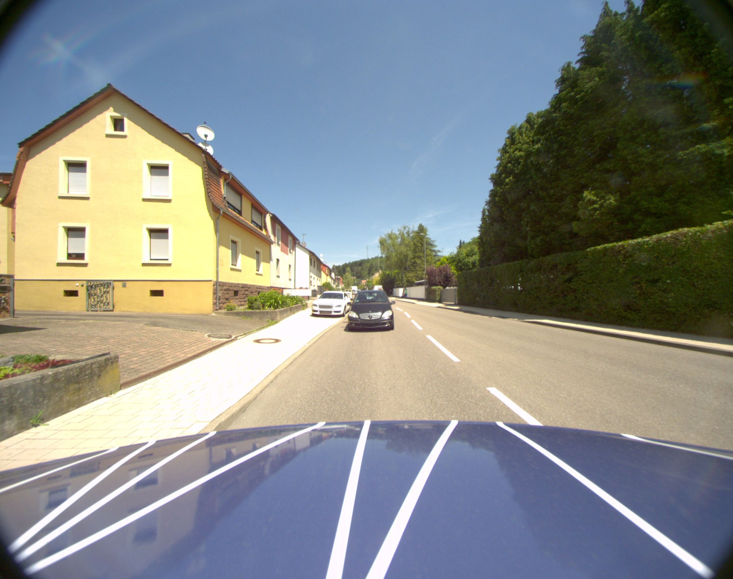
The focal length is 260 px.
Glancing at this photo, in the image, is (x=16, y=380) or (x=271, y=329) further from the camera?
(x=271, y=329)

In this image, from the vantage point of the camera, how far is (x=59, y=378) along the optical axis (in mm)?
3194

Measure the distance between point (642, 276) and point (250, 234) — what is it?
17.7m

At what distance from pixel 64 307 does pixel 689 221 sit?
23051mm

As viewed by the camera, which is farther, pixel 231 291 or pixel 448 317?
pixel 448 317

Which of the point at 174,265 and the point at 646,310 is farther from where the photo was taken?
the point at 174,265

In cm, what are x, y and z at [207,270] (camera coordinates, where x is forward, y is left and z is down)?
(1142, 712, -96)

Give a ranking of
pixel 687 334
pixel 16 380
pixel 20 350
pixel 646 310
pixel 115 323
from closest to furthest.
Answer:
pixel 16 380 → pixel 20 350 → pixel 687 334 → pixel 646 310 → pixel 115 323

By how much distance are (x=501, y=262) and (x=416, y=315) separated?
22.4 ft

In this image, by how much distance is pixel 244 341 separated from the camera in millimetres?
8018

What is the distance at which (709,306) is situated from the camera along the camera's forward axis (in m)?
6.45

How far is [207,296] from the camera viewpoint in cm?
1134

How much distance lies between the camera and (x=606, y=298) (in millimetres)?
9065

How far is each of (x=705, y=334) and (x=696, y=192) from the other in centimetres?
444

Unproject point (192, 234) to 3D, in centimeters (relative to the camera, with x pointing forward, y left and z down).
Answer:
(1138, 776, -257)

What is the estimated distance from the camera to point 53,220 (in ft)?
36.1

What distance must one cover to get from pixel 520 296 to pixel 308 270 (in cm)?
3008

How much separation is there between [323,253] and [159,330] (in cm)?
6095

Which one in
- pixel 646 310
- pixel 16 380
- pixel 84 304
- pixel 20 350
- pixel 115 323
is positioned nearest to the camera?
pixel 16 380

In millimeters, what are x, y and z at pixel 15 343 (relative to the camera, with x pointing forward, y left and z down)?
(5498, 7524, 1080)

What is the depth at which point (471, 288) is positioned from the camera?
19175mm

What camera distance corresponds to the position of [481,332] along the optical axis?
9559mm

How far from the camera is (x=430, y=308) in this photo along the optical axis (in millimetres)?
20915
